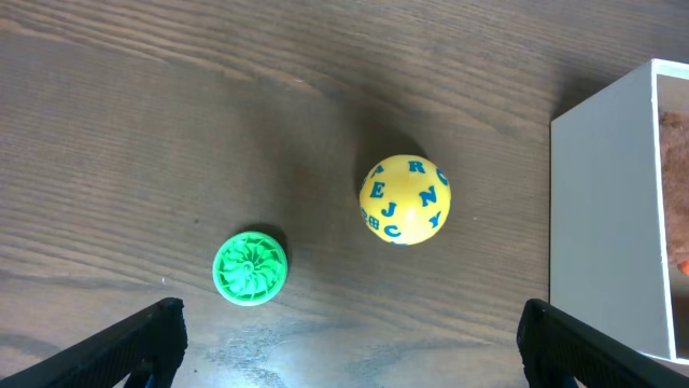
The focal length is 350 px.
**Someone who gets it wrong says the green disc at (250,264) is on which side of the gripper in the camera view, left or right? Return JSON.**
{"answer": "right"}

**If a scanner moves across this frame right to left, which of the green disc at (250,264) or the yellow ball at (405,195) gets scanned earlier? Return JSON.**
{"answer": "the yellow ball"}

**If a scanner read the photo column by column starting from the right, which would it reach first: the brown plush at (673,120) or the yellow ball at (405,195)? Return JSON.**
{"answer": "the brown plush"}

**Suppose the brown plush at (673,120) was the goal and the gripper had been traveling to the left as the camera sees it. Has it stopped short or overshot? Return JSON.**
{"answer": "overshot"}

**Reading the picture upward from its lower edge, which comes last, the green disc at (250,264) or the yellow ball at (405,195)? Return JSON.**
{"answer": "the yellow ball"}

